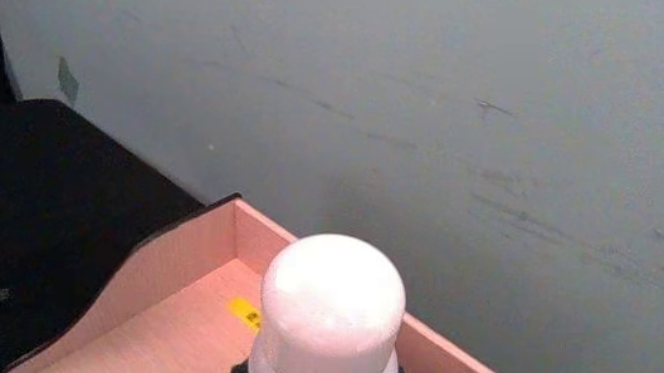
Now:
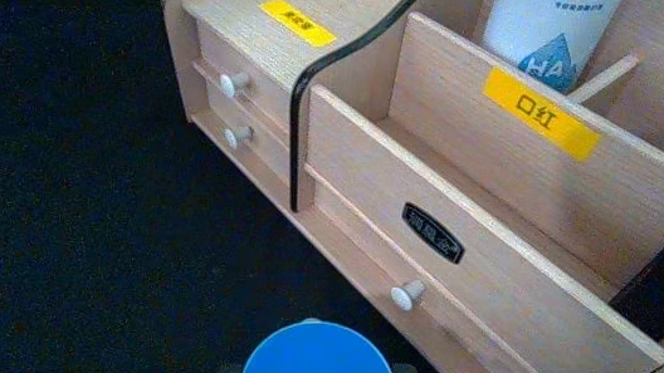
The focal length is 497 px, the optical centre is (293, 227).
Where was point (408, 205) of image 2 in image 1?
out of view
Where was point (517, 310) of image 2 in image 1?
out of view
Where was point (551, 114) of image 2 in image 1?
out of view
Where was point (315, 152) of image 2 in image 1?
out of view
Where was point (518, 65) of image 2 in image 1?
out of view
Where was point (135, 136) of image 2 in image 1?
out of view
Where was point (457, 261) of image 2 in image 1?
out of view
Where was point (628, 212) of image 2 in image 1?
out of view
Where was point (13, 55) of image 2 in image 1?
out of view
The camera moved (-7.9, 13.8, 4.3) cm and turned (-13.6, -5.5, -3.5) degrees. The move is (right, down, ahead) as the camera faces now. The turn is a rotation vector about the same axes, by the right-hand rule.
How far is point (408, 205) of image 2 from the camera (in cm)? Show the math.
Match in image 1: out of view, so can't triangulate
Estimated depth ~ 19.8 cm
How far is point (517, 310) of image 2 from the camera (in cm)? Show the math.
Match in image 1: out of view, so can't triangulate
Estimated depth ~ 17.6 cm
